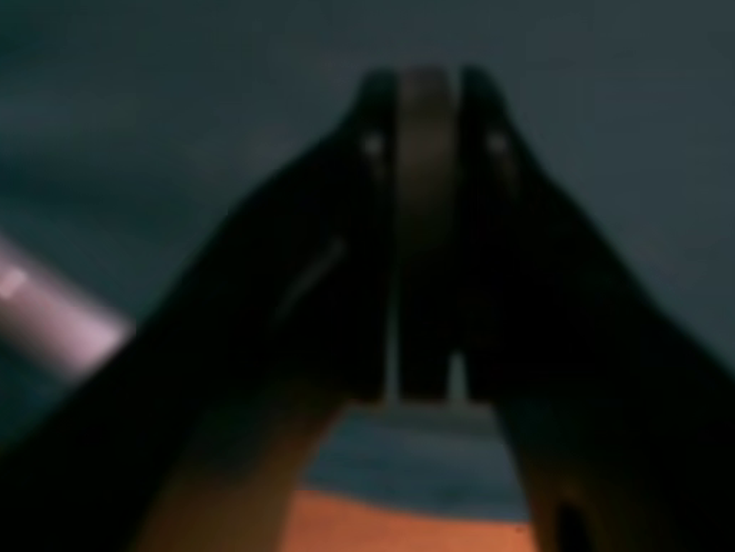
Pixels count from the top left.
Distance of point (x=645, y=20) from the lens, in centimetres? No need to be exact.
17 cm
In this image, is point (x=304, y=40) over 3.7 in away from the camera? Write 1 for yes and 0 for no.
1
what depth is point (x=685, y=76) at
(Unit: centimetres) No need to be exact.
17 cm
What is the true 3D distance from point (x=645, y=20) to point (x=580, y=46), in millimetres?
16 mm
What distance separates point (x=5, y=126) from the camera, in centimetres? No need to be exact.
21 cm
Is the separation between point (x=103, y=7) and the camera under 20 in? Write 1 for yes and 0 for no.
1
